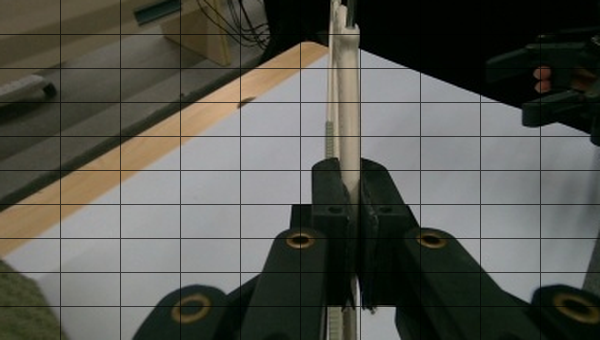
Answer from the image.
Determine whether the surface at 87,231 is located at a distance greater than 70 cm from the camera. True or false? false
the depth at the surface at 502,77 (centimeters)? 35.0 cm
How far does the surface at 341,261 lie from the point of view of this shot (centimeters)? 7.8 cm
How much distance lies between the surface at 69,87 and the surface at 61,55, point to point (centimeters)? 52.7 cm
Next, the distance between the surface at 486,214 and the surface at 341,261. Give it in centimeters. 38.6 cm
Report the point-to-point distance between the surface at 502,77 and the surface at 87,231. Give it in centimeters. 49.8 cm
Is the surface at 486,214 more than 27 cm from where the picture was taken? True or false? true
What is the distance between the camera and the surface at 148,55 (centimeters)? 190.7 cm
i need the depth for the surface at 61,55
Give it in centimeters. 125.8 cm
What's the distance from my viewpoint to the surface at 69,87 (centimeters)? 170.8 cm
